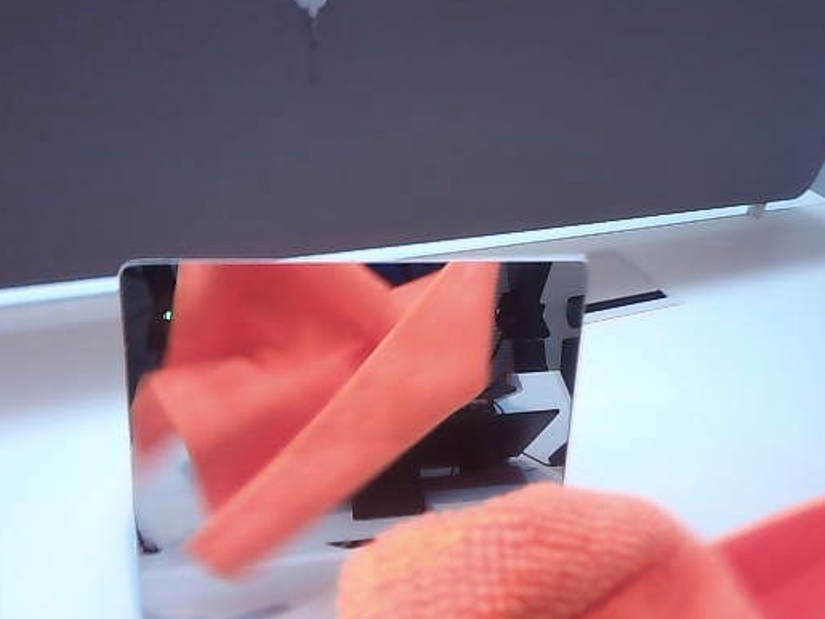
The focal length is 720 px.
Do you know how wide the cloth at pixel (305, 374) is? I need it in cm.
12.6 cm
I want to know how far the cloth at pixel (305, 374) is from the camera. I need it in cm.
29.4 cm
